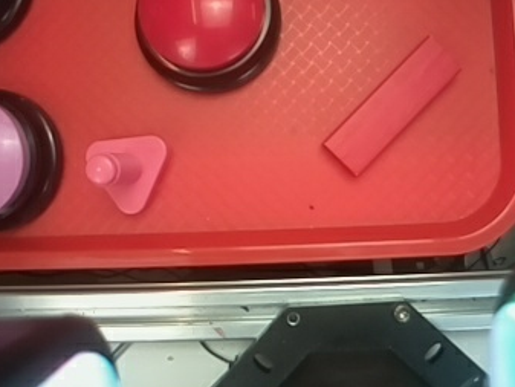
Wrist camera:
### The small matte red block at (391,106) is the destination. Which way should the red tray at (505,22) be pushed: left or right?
left

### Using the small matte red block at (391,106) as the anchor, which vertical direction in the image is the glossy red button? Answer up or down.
up

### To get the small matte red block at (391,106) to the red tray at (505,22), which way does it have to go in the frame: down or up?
up

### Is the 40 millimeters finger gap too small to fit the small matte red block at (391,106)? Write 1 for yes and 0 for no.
0

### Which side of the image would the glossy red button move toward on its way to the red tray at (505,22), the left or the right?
right

